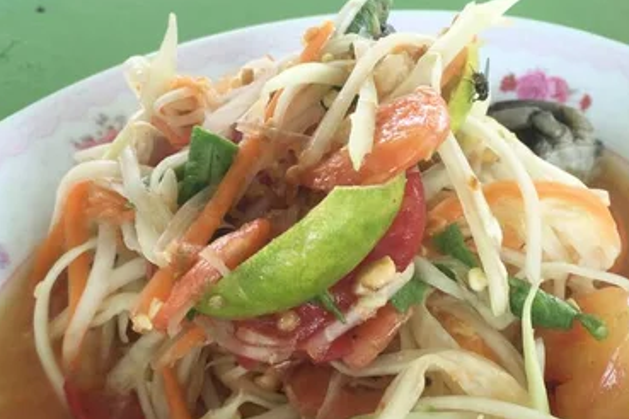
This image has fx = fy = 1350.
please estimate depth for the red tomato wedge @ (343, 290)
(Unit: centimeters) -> Around 29.6 centimeters.
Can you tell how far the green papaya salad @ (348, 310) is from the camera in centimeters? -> Around 29.5 centimeters.
